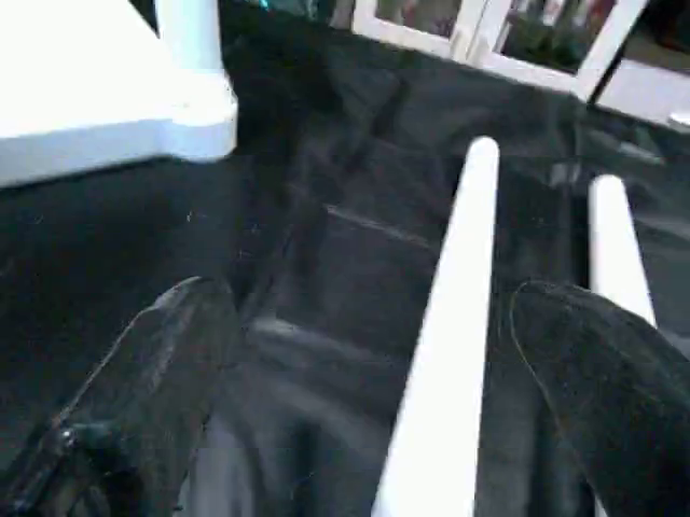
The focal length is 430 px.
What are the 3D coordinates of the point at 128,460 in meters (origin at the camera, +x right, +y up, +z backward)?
(-0.029, -0.027, -0.057)

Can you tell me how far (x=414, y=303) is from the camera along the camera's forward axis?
25.4cm

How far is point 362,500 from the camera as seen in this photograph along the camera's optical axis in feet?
0.58

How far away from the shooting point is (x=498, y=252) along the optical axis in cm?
30.1

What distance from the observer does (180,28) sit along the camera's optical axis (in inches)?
10.16

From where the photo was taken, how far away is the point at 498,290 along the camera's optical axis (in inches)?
10.76

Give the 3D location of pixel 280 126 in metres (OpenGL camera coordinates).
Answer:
(-0.053, 0.112, -0.360)

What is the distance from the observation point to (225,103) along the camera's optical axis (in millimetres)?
303

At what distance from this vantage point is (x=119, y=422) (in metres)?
0.06

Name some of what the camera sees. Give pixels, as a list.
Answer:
- leg [447,324]

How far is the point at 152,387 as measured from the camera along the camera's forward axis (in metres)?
0.06
